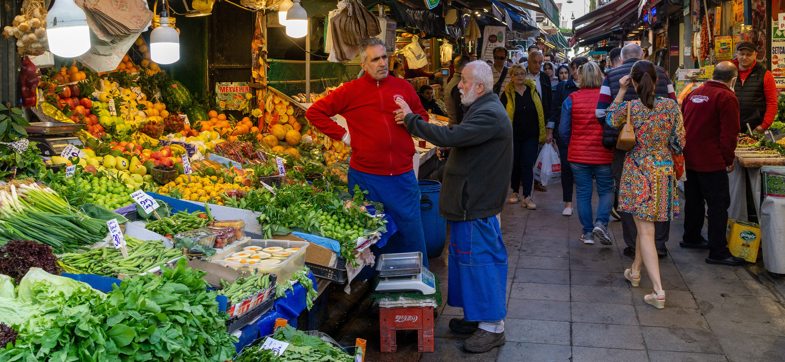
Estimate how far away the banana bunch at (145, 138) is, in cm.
555.9
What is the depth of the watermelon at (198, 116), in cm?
681.2
